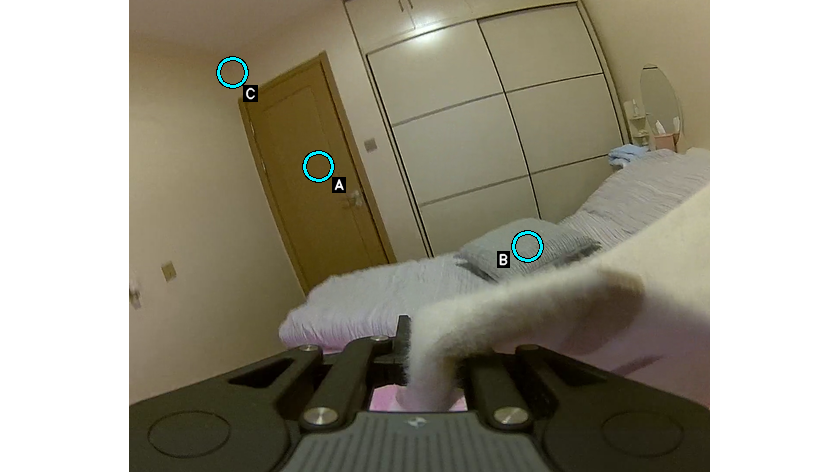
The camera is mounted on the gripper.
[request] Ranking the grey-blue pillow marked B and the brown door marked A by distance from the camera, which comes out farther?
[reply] the brown door
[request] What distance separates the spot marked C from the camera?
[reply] approx. 2.21m
